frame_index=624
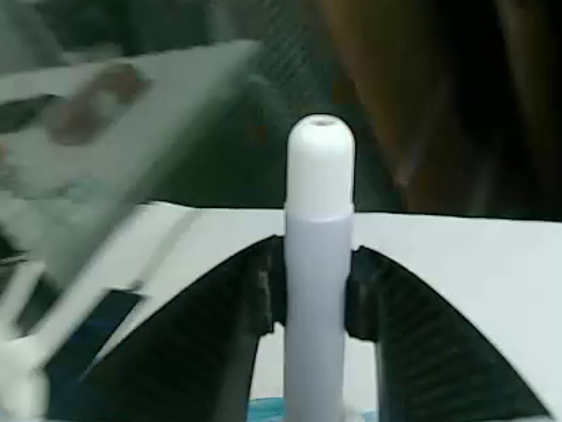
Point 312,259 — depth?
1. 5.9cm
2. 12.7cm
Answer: 2
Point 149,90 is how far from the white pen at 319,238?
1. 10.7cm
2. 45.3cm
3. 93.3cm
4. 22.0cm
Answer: 3
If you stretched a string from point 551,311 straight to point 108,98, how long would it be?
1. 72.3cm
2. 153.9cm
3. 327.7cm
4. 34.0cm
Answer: 1
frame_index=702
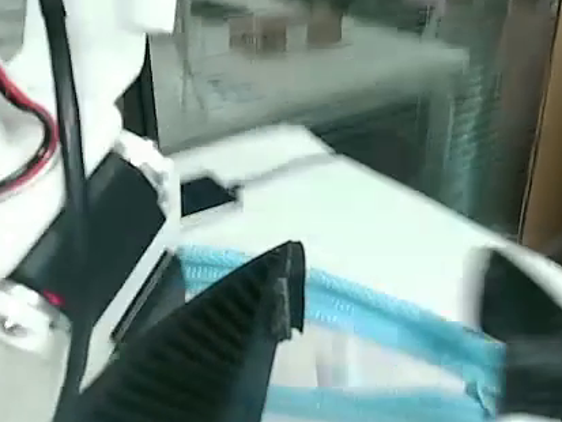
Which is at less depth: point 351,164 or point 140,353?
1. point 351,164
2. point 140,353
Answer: 2
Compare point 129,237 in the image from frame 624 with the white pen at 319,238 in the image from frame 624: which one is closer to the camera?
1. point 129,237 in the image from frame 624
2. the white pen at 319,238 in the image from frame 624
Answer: 2
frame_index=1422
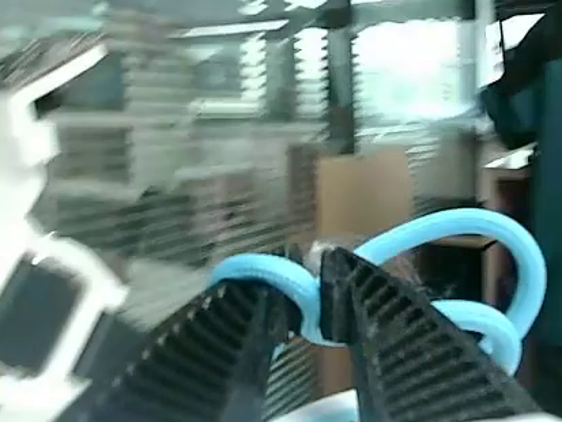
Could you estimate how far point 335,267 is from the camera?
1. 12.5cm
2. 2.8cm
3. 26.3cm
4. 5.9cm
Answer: 1
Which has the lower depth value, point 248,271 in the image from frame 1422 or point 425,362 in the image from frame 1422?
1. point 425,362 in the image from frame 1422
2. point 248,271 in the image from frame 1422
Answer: 1
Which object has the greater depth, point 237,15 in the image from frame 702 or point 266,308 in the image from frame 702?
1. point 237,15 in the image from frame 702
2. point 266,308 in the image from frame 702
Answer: 1
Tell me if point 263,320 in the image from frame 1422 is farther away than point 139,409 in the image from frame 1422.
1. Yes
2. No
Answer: 1
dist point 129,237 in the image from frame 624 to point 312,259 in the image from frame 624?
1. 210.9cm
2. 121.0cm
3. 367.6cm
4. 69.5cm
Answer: 4
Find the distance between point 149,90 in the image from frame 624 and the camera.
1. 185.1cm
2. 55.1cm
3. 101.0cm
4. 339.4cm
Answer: 3
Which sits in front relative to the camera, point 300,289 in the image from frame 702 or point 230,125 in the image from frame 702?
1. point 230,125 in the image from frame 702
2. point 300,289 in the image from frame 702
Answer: 2
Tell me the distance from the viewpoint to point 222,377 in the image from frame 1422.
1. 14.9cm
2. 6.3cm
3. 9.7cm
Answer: 3
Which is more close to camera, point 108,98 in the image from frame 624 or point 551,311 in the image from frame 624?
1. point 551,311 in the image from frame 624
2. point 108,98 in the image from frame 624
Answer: 1
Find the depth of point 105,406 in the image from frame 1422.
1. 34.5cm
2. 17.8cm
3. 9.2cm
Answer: 3
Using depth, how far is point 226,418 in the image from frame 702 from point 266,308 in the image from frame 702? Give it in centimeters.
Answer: 3.0cm
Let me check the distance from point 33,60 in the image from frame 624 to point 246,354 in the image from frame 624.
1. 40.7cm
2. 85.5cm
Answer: 2
